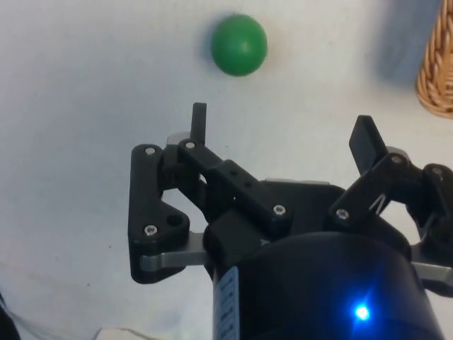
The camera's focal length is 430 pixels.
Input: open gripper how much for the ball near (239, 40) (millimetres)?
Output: 40 millimetres
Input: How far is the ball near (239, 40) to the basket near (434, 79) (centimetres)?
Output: 13.9 centimetres
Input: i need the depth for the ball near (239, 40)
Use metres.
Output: 0.304 metres
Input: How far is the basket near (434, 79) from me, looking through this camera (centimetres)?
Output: 30.2 centimetres
